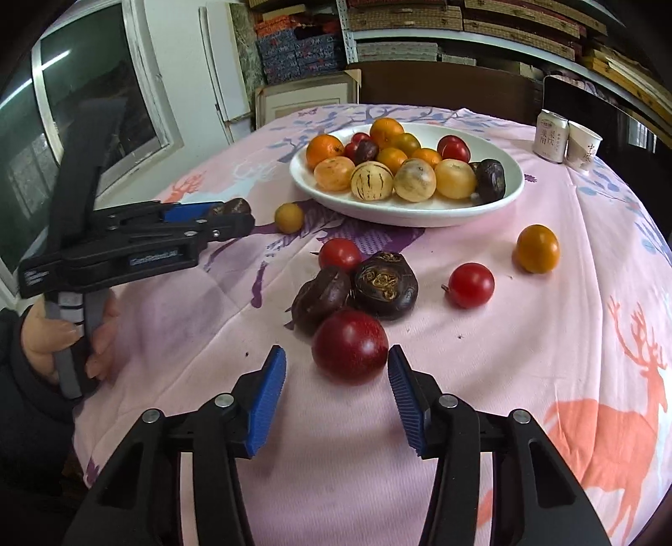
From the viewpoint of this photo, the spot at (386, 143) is 29.5 centimetres away.
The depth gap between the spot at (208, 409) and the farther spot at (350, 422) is 4.8 centimetres.
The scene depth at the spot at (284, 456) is 10.7 centimetres.
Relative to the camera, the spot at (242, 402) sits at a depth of 7.6 centimetres.
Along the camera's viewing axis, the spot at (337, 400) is 12.6 centimetres out.
